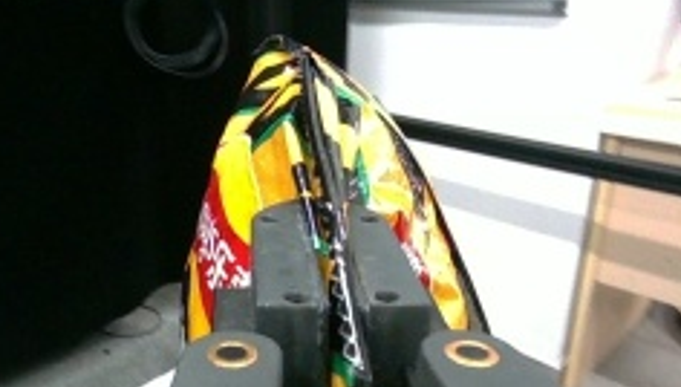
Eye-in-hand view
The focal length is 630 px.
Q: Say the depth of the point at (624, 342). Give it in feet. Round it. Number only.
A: 6
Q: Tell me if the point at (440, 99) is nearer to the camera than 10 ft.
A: Yep
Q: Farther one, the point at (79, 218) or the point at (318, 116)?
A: point at (79, 218)
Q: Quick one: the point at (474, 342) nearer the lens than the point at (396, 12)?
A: Yep
